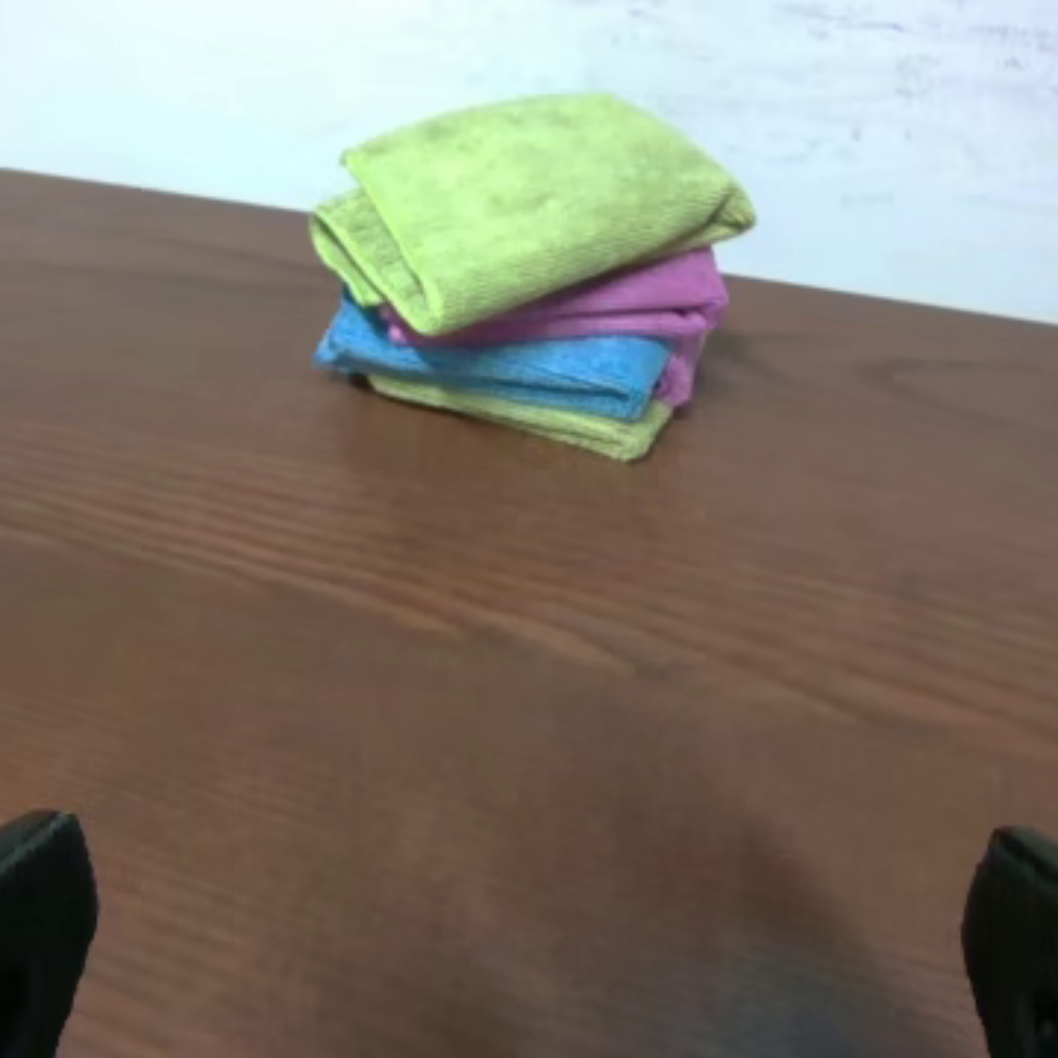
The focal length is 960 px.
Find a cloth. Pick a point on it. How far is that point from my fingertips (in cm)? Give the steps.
Where the fingertips would meet: at (514, 869), depth ≈ 9.5 cm
Cloth: at (533, 192), depth ≈ 39.4 cm
Forward = object depth − fingertip depth = 39.4 − 9.5 = 29.9 cm
Right of the fingertips ≈ 0.5 cm
Down from the fingertips ≈ -17.4 cm
Total distance = √(forward² + right² + down²) = √(29.9² + 0.5² + (-17.4)²) = 34.6 cm
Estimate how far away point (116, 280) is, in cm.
54.7
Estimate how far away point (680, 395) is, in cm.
44.0
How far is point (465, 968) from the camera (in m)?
0.24
